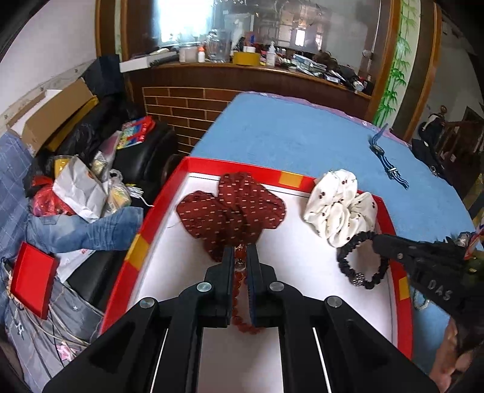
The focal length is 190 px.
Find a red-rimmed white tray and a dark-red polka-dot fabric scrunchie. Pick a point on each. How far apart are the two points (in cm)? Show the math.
Red-rimmed white tray: pixel (165, 261), depth: about 15.0 cm
Dark-red polka-dot fabric scrunchie: pixel (234, 217), depth: about 15.9 cm
Difference across the image: about 7.3 cm
Depth difference = 15.9 - 15.0 = 0.9 cm
Distance = sqrt(difference across the image^2 + depth difference^2) = sqrt(7.3^2 + 0.9^2) = 7.4 cm
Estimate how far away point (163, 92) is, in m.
0.739
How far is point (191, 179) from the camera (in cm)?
21.9
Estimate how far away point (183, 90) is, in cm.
70.3
